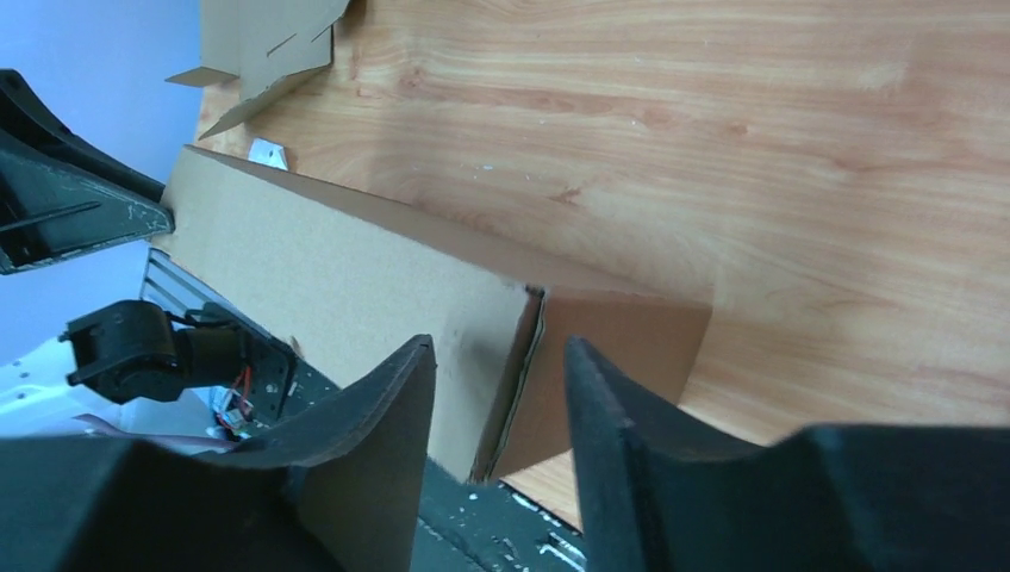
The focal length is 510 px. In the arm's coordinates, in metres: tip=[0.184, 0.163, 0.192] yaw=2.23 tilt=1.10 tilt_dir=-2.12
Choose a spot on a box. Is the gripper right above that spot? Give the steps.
Box: at (355, 273)
Going straight down, the gripper lands at: (479, 344)
Gap right in the picture ≈ -0.057 m
Gap up in the picture ≈ 0.026 m
Picture right, in the arm's axes = (cos(yaw), sin(yaw)) = (cos(2.23), sin(2.23)) = (-0.612, 0.790)
Picture up, in the arm's axes = (-sin(yaw), cos(yaw)) = (-0.790, -0.612)
Move = gap right × picture right + gap up × picture up = -0.057 × (-0.612, 0.790) + 0.026 × (-0.790, -0.612) = (0.014, -0.061) m
New position = tip + move = (0.184, 0.163) + (0.014, -0.061) = (0.198, 0.102) m
Length of the move = √(0.014² + (-0.061)²) = 0.063 m
Lined up (within 0.02 m)? 0.063 ≥ 0.02, so no
